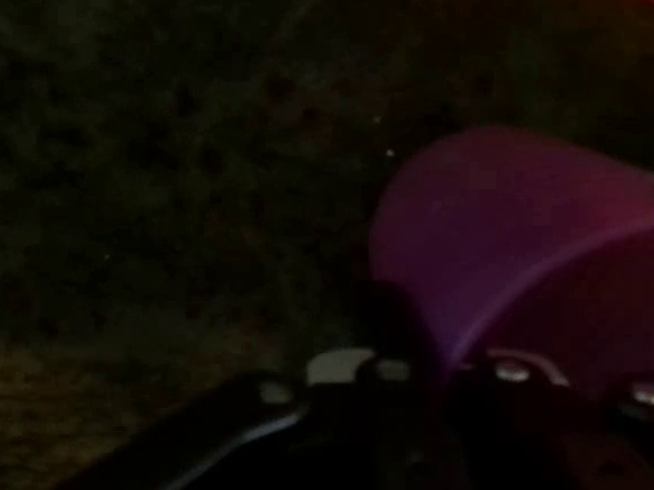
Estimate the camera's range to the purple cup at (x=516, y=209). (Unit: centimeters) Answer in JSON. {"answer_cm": 16.8}
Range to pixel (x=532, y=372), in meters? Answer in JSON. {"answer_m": 0.133}
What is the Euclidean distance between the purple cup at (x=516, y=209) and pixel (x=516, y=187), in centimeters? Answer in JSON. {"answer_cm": 1.0}
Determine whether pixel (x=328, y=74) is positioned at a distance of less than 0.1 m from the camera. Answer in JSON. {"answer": false}
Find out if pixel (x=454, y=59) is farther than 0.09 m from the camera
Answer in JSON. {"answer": true}
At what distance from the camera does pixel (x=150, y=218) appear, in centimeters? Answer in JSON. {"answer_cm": 22.8}
